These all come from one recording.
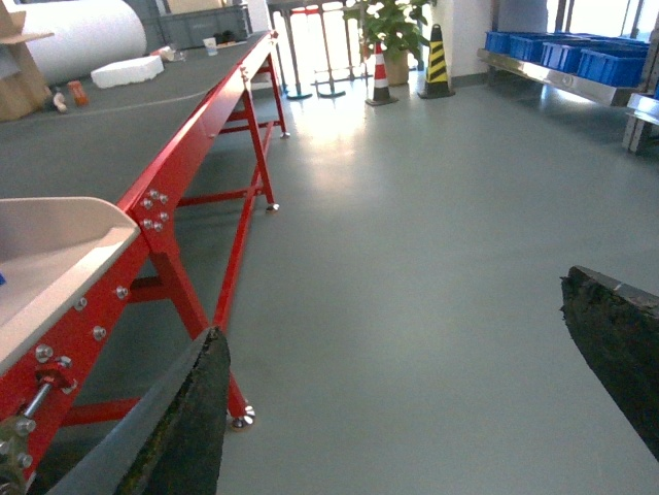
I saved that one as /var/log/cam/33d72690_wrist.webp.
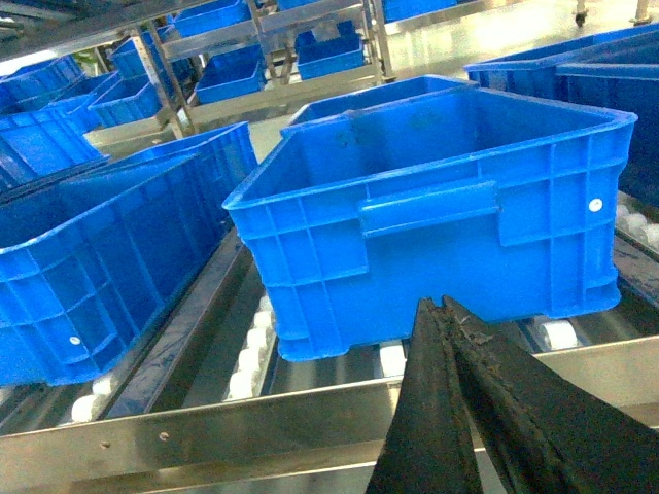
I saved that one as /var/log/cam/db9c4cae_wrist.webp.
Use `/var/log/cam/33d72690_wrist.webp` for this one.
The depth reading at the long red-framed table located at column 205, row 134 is 1.167 metres.
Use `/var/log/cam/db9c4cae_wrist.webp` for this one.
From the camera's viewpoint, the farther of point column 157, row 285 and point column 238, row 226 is point column 157, row 285.
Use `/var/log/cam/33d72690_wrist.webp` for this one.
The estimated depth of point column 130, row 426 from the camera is 0.068 metres.
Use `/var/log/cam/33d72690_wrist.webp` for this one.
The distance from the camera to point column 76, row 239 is 0.299 metres.
